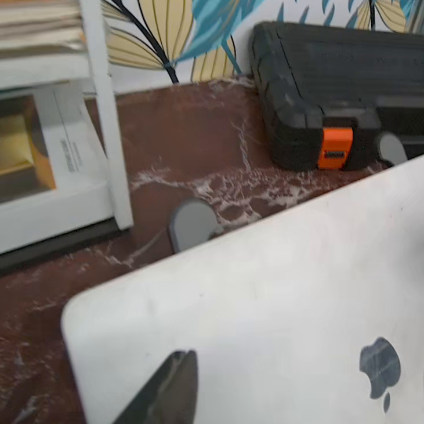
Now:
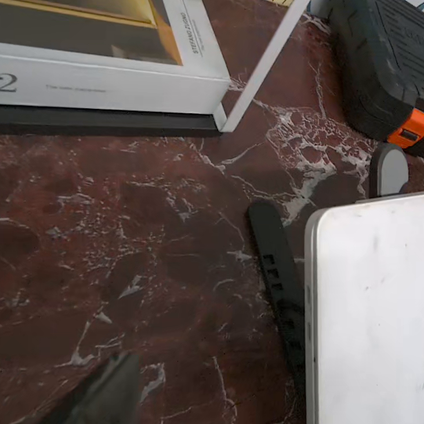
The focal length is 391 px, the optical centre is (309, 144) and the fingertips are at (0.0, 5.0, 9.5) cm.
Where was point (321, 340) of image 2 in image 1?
[90, 423]
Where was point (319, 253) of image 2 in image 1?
[72, 341]
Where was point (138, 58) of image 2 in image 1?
[9, 200]
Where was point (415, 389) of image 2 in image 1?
out of view
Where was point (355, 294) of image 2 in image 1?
[130, 366]
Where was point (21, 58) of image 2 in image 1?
out of view
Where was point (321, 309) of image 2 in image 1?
[85, 393]
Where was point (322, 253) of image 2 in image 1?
[75, 340]
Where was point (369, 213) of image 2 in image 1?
[137, 281]
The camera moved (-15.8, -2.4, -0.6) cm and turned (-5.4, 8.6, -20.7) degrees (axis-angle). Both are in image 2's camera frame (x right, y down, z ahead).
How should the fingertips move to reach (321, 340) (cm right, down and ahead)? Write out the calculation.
In image 1: (90, 423)
Lens distortion: small
With the camera's turn undone = (90, 423) rotated by (5.4, -8.6, 20.7) degrees = (-67, 291)
Parallax in x = -67 − 321 = -388 px
Pixels from centre = -67 − 309 = -376 px
Depth = (focal length × move right − pixels from centre × move ahead) / parallax = (391 × (-15.8) − (-376) × (-0.6)) / (-388) = (-6177.8 − 225.6) / (-388) = -6403.4 / (-388) = 16.5 cm
Right of the camera ≈ 0.5 cm
Down from the camera ≈ 7.7 cm
Offset = (right, down, depth) − fingertips = (0.5, 7.7, 16.5) − (0.0, 5.0, 9.5) = (0.5, 2.7, 7.0) cm
Would closing now pinch that exact spot? no
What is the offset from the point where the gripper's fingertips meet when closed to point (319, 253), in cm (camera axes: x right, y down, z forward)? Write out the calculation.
In image 1: (72, 341)
Lens distortion: small
With the camera's turn undone = (72, 341) rotated by (5.4, -8.6, 20.7) degrees = (-61, 204)
Parallax in x = -61 − 319 = -380 px
Pixels from centre = -61 − 309 = -370 px
Depth = (focal length × move right − pixels from centre × move ahead) / parallax = (391 × (-15.8) − (-370) × (-0.6)) / (-380) = (-6177.8 − 222) / (-380) = -6399.8 / (-380) = 16.8 cm
Right of the camera ≈ 0.4 cm
Down from the camera ≈ 4.4 cm
Offset = (right, down, depth) − fingertips = (0.4, 4.4, 16.8) − (0.0, 5.0, 9.5) = (0.4, -0.6, 7.3) cm
Would closing now pinch that exact spot? no
